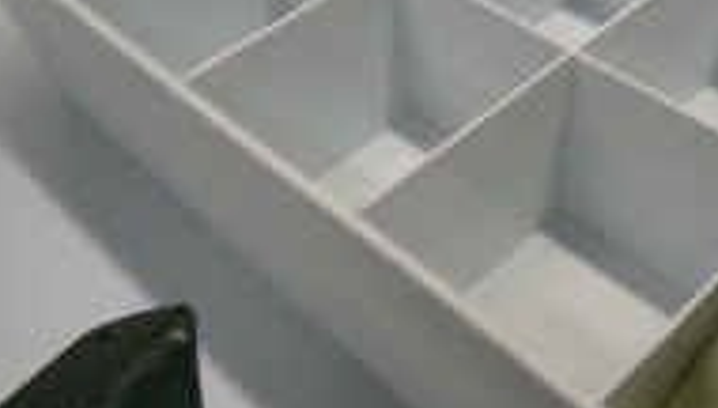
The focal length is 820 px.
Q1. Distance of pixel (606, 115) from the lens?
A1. about 18.9 centimeters

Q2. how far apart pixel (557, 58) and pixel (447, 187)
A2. about 4.3 centimeters

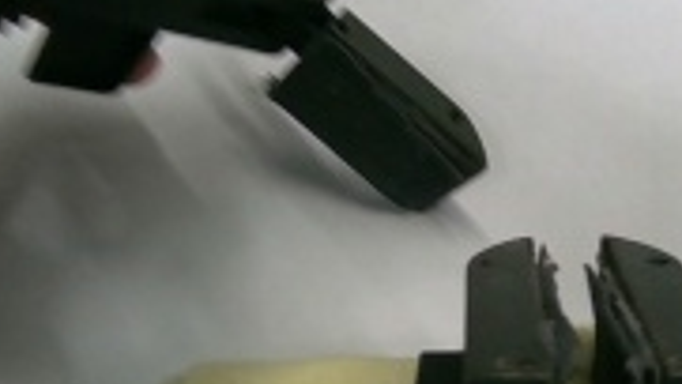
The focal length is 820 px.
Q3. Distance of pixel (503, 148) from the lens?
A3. about 18.0 centimeters

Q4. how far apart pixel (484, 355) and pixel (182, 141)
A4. about 13.5 centimeters

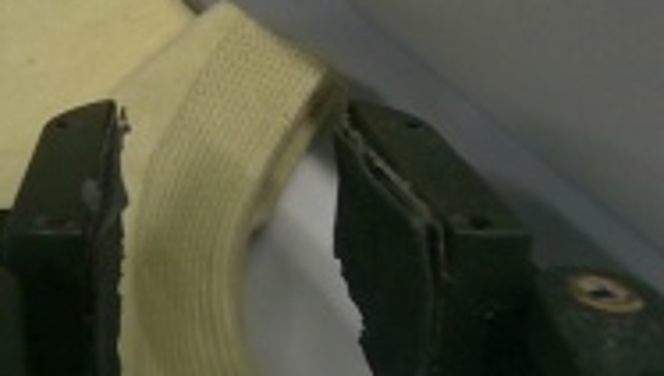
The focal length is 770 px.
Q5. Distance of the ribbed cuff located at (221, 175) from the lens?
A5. about 10.4 centimeters

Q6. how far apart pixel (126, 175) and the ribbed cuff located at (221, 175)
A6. about 1.3 centimeters

